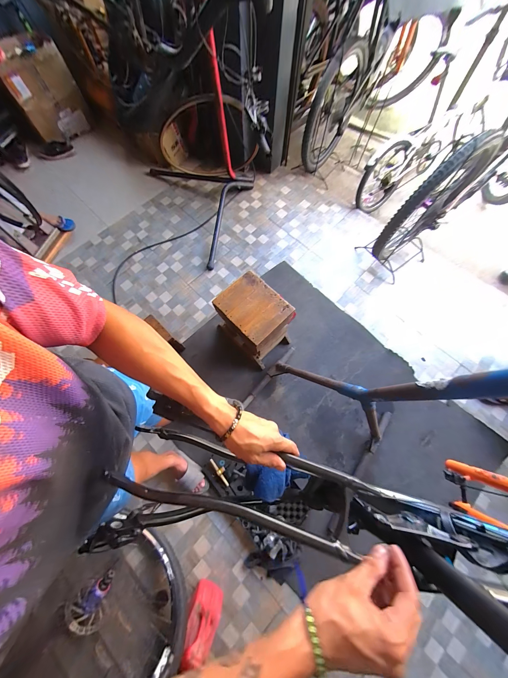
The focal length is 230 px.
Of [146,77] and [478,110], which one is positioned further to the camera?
[478,110]

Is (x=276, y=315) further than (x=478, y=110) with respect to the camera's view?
No

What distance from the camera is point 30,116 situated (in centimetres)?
164.2

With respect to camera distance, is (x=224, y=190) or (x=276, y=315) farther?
(x=224, y=190)

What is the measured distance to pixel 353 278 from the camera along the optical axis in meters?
1.65

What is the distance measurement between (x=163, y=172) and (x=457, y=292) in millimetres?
2366

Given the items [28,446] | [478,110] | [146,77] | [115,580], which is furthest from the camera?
[478,110]

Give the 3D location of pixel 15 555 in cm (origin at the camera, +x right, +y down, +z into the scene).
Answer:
(-28.9, 26.2, 28.5)

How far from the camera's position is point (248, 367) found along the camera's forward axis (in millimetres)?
1467

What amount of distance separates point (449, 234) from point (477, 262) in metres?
0.29

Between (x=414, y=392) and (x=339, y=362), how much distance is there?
93.0 cm

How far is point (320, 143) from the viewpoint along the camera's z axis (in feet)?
6.35

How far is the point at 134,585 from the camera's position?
1.10m

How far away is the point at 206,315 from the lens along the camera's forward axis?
1552 mm

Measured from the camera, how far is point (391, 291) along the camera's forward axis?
5.255 feet

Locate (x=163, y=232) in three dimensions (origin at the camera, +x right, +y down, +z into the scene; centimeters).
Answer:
(-70.6, -83.2, 182.8)

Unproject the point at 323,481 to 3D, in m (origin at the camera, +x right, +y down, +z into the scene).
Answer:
(0.160, 0.329, 0.542)

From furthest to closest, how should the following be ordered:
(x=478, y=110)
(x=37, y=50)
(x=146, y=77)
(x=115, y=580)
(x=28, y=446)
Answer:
(x=478, y=110)
(x=37, y=50)
(x=146, y=77)
(x=115, y=580)
(x=28, y=446)

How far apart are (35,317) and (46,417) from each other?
13.5 centimetres

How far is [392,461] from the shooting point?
130.3cm

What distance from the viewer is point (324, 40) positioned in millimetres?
1768

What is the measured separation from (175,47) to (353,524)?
5.259ft

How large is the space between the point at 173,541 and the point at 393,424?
134.2cm
